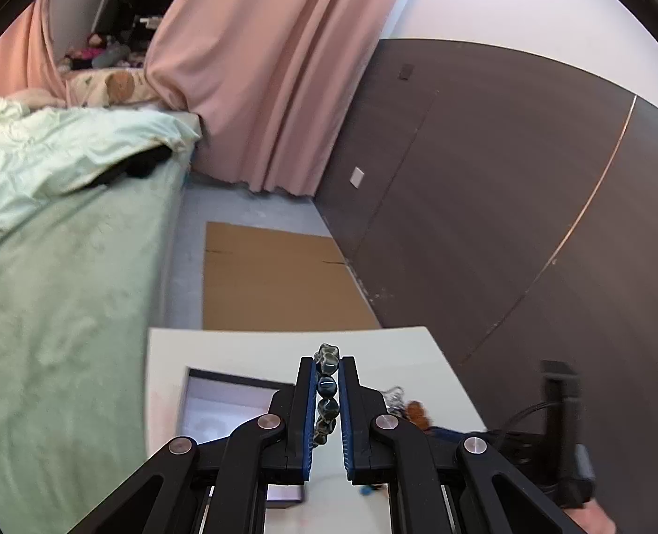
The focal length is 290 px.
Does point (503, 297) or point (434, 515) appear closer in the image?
point (434, 515)

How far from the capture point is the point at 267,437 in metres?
0.07

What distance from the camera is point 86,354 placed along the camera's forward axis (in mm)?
232

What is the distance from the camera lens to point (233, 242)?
1277mm

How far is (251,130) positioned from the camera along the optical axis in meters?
1.45

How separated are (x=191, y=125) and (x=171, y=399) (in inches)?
47.82

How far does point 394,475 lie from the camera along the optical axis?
6.1 cm

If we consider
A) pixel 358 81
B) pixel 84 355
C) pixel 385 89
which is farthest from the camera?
pixel 358 81

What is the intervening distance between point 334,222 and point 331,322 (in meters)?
0.72

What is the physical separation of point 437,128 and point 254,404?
1099mm

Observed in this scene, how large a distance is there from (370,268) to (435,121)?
2.298ft

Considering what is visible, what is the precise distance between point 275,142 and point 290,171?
220mm

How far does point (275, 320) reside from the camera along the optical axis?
100.1 centimetres

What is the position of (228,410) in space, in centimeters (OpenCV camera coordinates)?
(-10.6, 14.9, 26.3)

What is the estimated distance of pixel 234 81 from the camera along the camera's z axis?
3.968 ft

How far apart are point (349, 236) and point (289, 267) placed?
38.1 centimetres

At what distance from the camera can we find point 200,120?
50.07 inches

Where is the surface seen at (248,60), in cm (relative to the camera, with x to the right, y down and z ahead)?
(-39.6, -106.2, 115.2)

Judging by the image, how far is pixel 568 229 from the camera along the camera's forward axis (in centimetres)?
53.4

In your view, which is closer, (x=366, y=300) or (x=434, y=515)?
(x=434, y=515)

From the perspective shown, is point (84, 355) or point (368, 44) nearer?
point (84, 355)

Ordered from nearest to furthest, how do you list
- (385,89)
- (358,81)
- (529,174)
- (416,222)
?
(529,174)
(416,222)
(385,89)
(358,81)

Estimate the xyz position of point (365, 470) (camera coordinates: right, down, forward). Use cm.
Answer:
(1.0, 5.2, 6.1)
